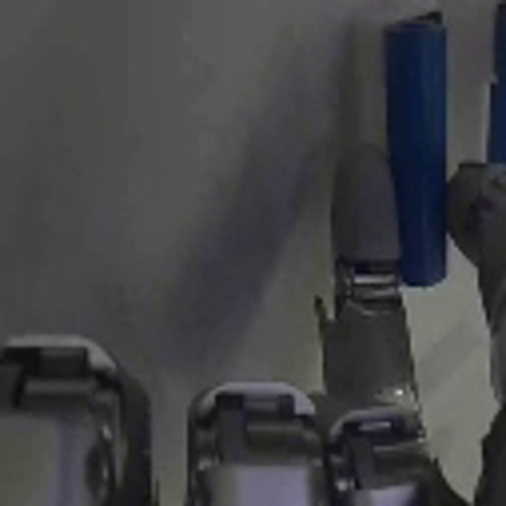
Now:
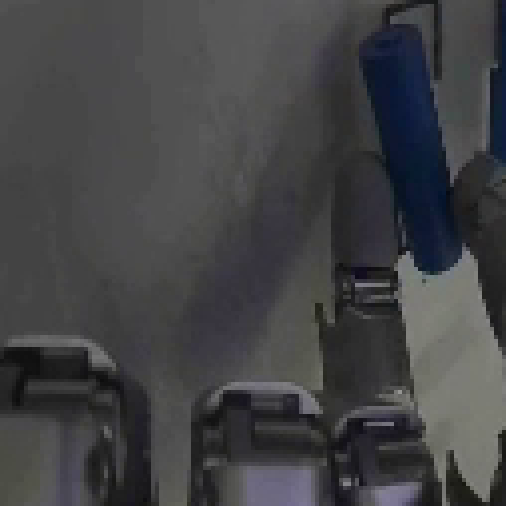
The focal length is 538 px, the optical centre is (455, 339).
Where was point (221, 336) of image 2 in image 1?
[224, 340]
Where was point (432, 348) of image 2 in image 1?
[433, 352]
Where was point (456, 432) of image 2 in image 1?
[453, 436]
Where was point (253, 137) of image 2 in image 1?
[256, 148]
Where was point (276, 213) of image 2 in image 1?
[278, 221]
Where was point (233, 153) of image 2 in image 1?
[236, 164]
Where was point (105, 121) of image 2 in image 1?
[115, 133]
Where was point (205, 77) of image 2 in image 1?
[210, 91]
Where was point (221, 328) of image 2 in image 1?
[224, 332]
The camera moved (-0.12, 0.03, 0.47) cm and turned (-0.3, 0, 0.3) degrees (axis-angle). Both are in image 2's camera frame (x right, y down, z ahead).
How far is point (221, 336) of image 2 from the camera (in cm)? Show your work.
Match in image 1: (224, 340)
Lens distortion: too large to triangulate
Estimated depth ≈ 12.9 cm
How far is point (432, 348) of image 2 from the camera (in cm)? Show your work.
Match in image 1: (433, 352)
Lens distortion: small
Without the rotation = (433, 352) rotated by (0.3, 0, -0.3) degrees = (433, 349)
Parallax in x = 433 − 432 = 1 px, too small to triangulate
Estimated depth ≈ 20.5 cm
